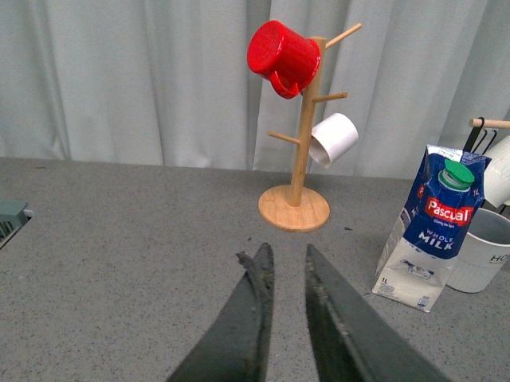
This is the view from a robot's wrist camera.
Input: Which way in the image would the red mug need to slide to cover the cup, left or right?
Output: Right.
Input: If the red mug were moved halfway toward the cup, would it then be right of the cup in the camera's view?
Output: No.
